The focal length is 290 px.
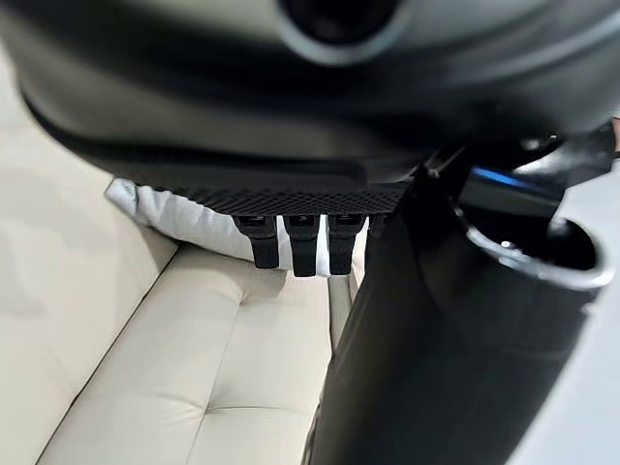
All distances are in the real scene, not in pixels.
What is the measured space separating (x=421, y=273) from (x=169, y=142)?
0.055 meters

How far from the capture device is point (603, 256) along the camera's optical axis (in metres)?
0.064

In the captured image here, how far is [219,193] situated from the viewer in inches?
2.84

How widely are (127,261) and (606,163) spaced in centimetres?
65.3

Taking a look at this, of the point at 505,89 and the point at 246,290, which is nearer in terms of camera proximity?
the point at 505,89

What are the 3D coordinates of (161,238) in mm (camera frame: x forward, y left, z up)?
(635, 351, 11)

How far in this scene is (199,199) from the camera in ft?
0.252

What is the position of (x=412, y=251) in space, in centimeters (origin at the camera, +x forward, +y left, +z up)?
(6.2, -1.9, -0.2)

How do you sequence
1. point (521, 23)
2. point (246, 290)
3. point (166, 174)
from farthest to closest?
point (246, 290) > point (166, 174) > point (521, 23)

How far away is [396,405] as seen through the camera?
0.068m

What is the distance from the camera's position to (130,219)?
58.9 centimetres

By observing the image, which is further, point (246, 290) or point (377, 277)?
point (246, 290)

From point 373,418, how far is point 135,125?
0.082 meters

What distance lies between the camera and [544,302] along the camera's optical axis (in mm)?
52

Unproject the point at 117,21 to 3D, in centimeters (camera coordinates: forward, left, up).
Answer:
(3.8, 2.7, 2.9)

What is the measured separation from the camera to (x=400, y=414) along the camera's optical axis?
68mm

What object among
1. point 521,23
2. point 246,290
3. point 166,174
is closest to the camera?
point 521,23

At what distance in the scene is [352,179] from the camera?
0.208 feet

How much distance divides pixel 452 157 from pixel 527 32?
22mm

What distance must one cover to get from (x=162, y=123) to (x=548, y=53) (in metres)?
0.060

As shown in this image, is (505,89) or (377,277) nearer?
(505,89)

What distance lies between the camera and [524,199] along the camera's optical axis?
5.7 centimetres

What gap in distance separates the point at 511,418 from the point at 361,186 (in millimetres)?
59
